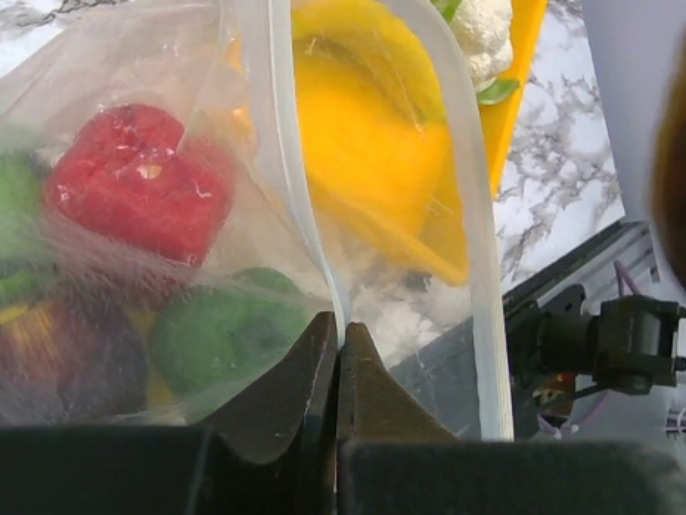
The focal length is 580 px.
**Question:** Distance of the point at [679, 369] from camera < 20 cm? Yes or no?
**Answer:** no

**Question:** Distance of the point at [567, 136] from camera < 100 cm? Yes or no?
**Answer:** yes

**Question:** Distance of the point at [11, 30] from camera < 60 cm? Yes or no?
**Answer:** yes

